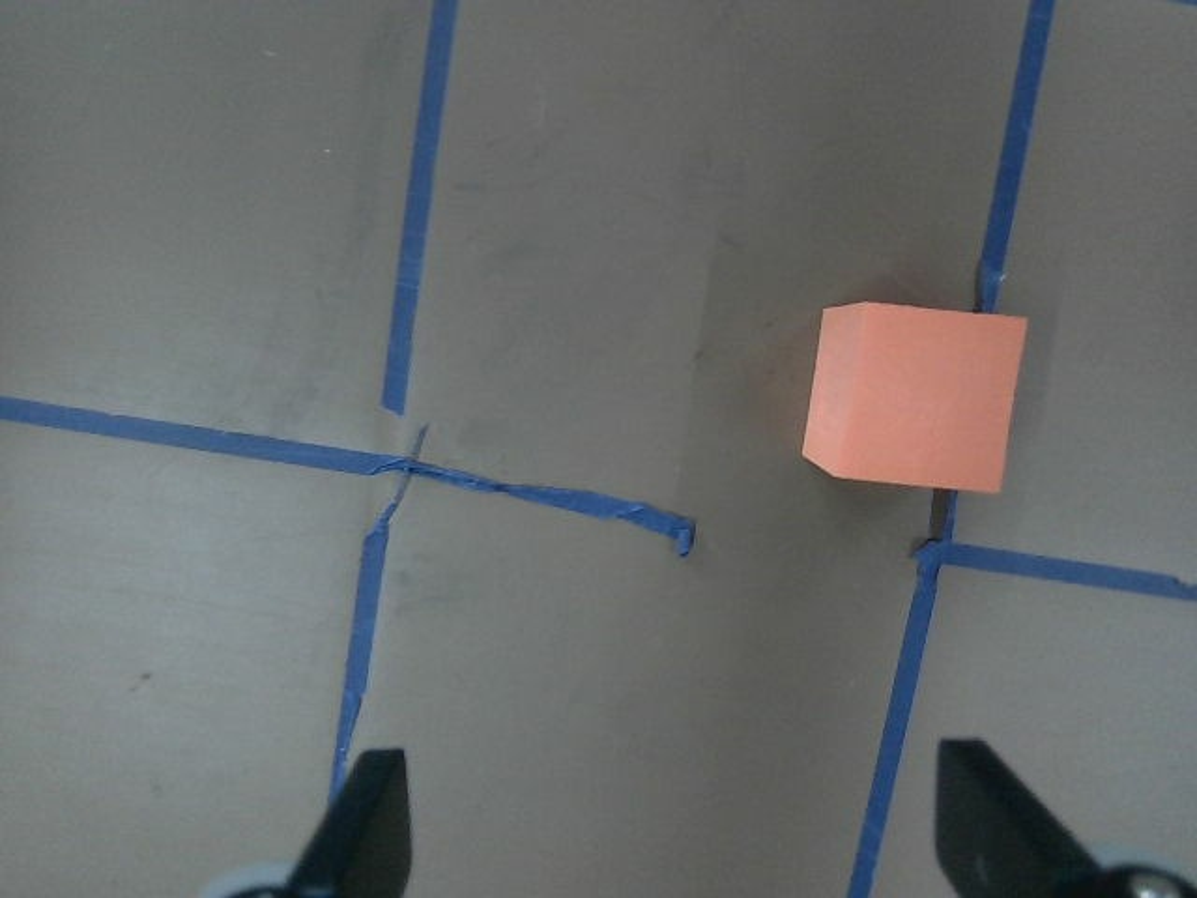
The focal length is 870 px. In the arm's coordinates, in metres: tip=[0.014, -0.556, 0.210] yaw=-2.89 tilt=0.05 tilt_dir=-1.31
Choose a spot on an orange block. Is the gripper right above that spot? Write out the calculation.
Orange block: pixel (911, 397)
Going straight down, the gripper lands at: (635, 558)
Offset right in the image ≈ 0.096 m
Offset up in the image ≈ 0.066 m
Image right, in the arm's axes = (cos(yaw), sin(yaw)) = (cos(-2.89), sin(-2.89)) = (-0.969, -0.249)
Image up, in the arm's axes = (-sin(yaw), cos(yaw)) = (0.249, -0.969)
Move = offset right × image right + offset up × image up = 0.096 × (-0.969, -0.249) + 0.066 × (0.249, -0.969) = (-0.077, -0.088) m
Goal = tip + move = (0.014, -0.556) + (-0.077, -0.088) = (-0.063, -0.644) m
Length of the move = √((-0.077)² + (-0.088)²) = 0.117 m
Lined up (within 0.02 m)? 0.117 ≥ 0.02, so no
